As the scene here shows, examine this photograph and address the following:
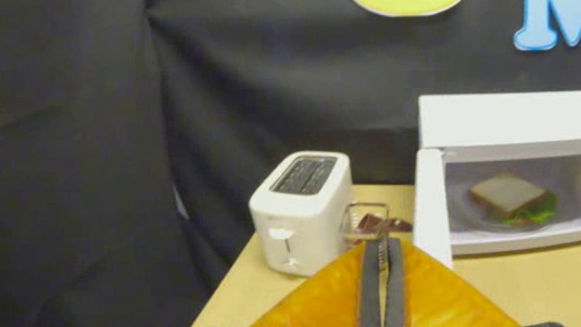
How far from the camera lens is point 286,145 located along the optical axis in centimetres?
87.1

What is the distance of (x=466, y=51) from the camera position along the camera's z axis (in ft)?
2.20

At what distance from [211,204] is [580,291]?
92.8cm

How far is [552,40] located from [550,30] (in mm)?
29

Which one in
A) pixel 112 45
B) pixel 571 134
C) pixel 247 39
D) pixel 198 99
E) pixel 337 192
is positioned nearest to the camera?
pixel 571 134

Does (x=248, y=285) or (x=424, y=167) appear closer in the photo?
(x=424, y=167)

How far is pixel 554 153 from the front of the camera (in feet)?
1.31

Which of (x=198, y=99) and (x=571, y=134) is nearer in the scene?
(x=571, y=134)

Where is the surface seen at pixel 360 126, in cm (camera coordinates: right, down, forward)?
(15.9, -9.5, 78.2)

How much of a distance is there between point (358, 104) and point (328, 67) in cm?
11.8

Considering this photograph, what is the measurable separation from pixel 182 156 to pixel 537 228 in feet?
2.85

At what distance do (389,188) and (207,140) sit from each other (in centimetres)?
48.1

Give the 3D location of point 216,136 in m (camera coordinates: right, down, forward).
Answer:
(-0.195, -0.073, 0.901)

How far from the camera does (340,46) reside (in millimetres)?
726

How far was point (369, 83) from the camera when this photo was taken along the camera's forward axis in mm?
737

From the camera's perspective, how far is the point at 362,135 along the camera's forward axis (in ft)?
2.60

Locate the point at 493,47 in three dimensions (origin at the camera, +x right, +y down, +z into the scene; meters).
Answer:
(0.463, -0.292, 0.653)

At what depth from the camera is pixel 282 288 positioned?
1.864 ft

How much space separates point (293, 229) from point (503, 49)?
644mm

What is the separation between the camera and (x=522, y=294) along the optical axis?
1.446 ft

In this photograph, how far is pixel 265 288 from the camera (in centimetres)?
57.1

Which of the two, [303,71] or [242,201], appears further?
[242,201]

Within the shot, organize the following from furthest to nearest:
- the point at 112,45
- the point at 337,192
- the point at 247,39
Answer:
the point at 247,39
the point at 112,45
the point at 337,192
